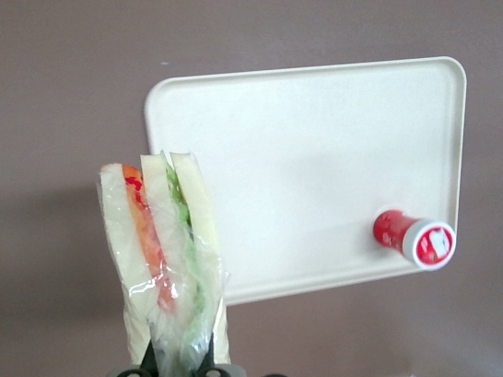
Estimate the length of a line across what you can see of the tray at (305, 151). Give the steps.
Physical span ≈ 27.3 cm
Edges: (303, 68), (321, 289)
Span in the image = √((321 - 303)² + (289 - 68)²) = 222 px
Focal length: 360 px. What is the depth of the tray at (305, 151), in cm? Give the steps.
Depth = focal length · physical span / span in the image = 360 · 27.3 / 222 = 44.3 cm
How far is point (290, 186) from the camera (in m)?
0.433
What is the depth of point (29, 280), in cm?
40.8
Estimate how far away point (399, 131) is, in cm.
43.9
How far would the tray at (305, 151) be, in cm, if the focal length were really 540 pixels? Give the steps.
Depth = focal length · physical span / span in the image = 540 · 27.3 / 222 = 66.4 cm
